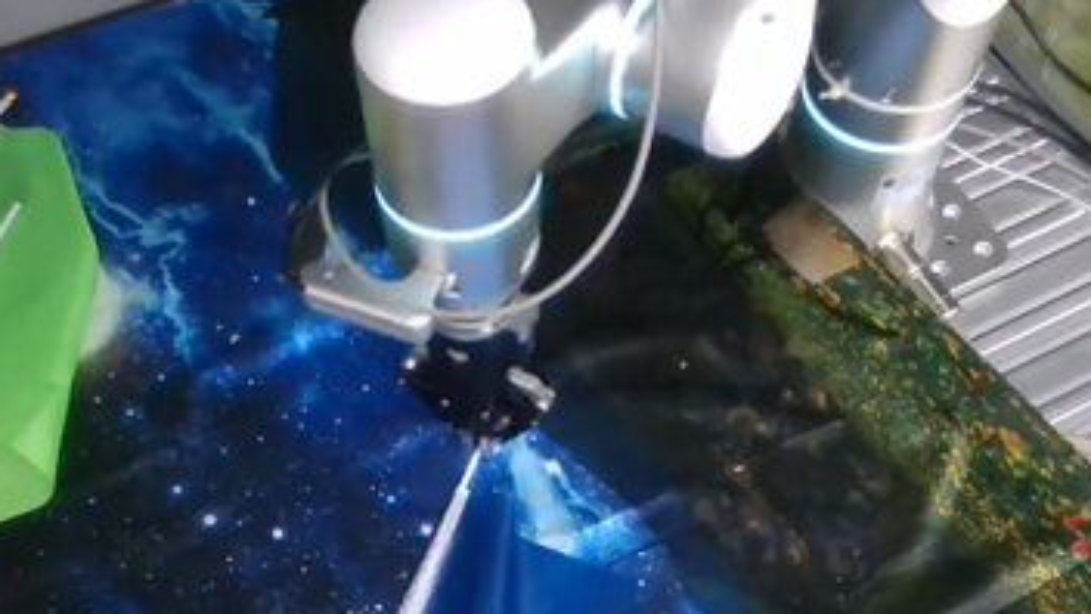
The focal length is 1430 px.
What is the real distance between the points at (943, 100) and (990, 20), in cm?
7.1
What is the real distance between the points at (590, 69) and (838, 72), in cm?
32.5
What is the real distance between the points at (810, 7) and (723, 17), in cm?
5.2
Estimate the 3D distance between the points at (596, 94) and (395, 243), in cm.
15.1
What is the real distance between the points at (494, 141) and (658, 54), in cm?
10.5
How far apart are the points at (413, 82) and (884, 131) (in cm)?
47.2
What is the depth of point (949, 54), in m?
0.992
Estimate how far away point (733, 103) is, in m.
0.778
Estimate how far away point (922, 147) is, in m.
1.079
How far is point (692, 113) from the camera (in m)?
0.793
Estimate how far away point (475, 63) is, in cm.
71.3
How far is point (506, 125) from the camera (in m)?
0.762
